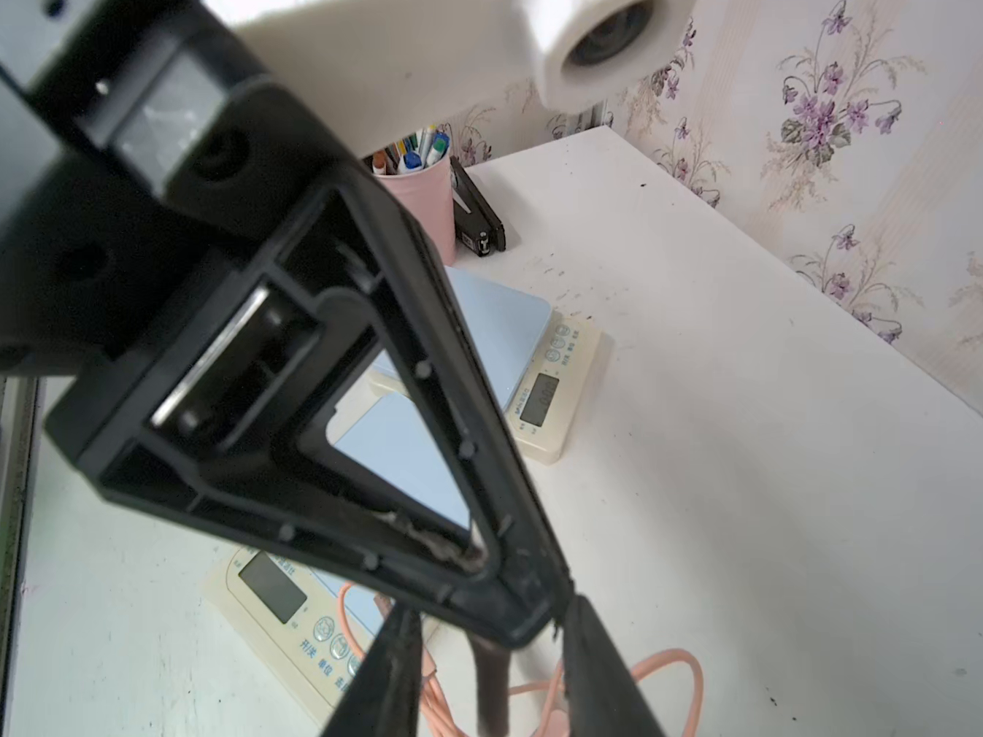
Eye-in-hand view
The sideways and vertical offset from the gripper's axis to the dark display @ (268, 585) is 13.8 cm to the left and 17.7 cm down.
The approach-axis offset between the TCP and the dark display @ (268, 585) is 14.9 cm.
